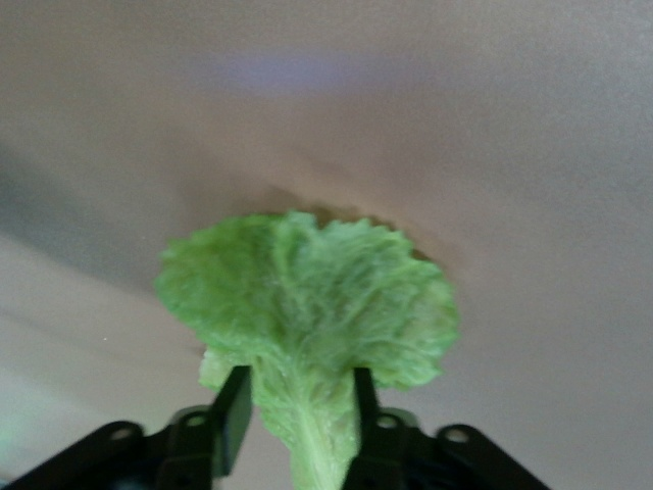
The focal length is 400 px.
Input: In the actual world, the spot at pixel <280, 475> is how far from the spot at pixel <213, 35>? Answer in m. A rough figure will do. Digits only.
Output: 0.27
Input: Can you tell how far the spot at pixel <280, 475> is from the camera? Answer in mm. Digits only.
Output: 273
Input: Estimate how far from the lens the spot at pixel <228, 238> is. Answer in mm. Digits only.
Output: 131
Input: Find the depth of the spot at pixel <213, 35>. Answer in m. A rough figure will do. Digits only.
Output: 0.11
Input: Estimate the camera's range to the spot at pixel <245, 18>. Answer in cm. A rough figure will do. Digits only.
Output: 11
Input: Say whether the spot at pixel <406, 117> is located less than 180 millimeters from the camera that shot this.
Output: yes
